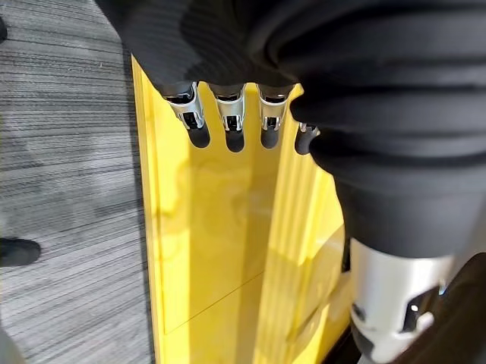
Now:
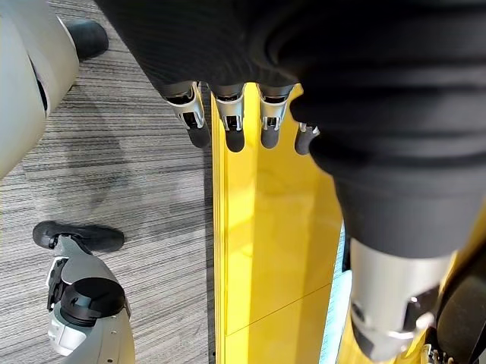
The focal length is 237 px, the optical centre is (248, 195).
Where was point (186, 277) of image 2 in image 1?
[120, 282]
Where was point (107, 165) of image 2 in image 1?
[12, 170]
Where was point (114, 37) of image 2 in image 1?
[15, 25]
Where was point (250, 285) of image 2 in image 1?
[187, 283]
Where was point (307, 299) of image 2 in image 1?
[244, 288]
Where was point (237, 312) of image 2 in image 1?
[175, 310]
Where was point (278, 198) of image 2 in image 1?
[211, 198]
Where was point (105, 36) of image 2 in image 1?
[3, 25]
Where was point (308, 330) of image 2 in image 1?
[246, 315]
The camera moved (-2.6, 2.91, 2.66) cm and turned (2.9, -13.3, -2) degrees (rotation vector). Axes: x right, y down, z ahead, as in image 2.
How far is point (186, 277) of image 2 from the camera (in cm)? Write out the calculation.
Match in image 1: (120, 282)
Lens distortion: small
Without the rotation = (120, 282) rotated by (-2.9, 13.3, 2) degrees = (180, 284)
Shift in y = 284 - 277 = 7 px, too small to triangulate
Depth by eye ≈ 70.4 cm
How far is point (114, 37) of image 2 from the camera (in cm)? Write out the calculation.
Match in image 1: (15, 25)
Lens distortion: too large to triangulate
Depth by eye ≈ 49.2 cm
